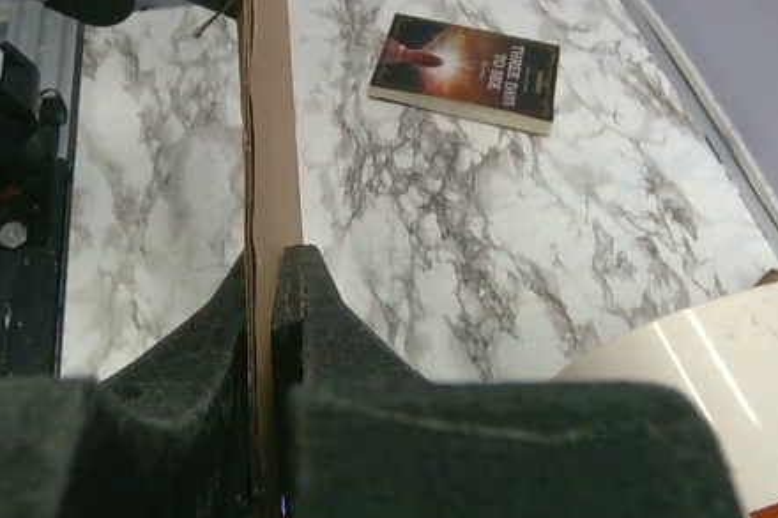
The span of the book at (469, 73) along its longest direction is 205 millimeters.
